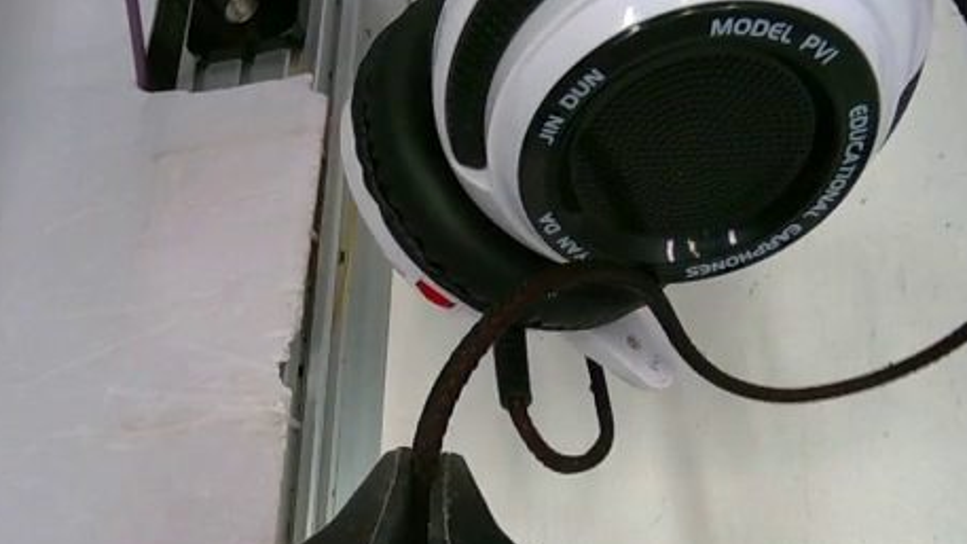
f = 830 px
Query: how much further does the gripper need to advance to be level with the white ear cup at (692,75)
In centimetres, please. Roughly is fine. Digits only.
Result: 5
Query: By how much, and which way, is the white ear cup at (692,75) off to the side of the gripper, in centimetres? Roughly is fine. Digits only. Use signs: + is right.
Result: +5
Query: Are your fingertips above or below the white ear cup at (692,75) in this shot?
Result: below
